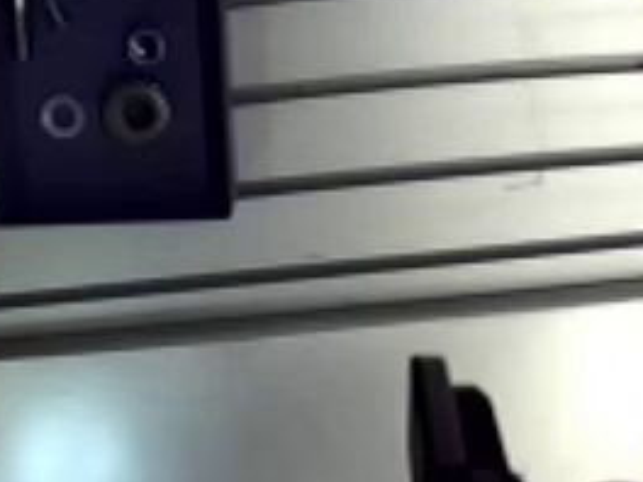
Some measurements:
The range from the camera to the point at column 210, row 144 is 46.9 cm.
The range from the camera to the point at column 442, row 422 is 13.9 cm.
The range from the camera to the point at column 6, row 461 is 53.9 cm.
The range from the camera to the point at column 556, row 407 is 52.3 cm.
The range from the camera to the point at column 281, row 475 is 54.1 cm.
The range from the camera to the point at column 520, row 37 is 45.4 cm.
